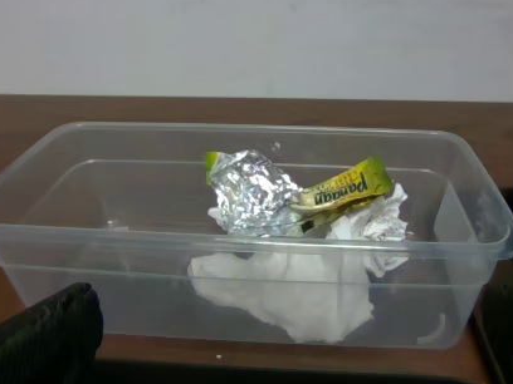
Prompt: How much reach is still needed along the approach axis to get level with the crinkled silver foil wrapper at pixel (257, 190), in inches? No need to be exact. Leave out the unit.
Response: 8

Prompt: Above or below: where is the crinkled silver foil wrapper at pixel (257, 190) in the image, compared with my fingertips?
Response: above

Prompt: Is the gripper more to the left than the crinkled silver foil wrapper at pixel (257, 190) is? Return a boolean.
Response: false

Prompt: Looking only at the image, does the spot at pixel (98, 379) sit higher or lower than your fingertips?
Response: lower

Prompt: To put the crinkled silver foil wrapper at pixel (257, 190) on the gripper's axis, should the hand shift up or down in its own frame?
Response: down

